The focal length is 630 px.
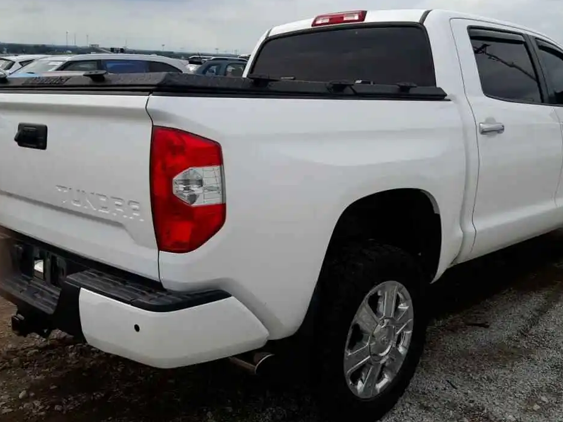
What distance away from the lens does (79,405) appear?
3.09 metres

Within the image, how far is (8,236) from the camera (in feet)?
9.70

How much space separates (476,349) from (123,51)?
18500mm

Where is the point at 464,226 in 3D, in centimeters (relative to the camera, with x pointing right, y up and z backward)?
(96, -8, -331)

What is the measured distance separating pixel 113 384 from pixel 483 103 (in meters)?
2.45

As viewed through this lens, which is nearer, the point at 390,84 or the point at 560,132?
the point at 390,84

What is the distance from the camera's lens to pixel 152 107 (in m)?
2.08

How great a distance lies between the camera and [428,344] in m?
3.79

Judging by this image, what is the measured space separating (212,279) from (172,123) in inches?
21.5

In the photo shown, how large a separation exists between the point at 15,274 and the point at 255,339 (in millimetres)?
1213

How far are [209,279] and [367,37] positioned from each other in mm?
2088

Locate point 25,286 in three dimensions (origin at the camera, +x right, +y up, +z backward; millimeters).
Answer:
(-1083, -316, -2754)

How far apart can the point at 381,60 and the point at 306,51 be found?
61cm

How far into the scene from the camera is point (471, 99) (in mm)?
3348

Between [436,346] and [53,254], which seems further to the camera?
[436,346]

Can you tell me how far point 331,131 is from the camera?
250 centimetres

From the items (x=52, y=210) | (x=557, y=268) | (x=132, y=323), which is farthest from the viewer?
(x=557, y=268)

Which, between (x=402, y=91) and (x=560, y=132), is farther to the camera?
(x=560, y=132)

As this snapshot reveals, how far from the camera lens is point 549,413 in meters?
3.04

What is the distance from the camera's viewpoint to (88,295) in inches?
89.3

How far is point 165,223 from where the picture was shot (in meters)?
2.14

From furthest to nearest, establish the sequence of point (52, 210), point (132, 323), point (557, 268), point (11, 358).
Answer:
point (557, 268), point (11, 358), point (52, 210), point (132, 323)

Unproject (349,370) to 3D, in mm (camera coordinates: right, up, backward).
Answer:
(294, -687, -2753)
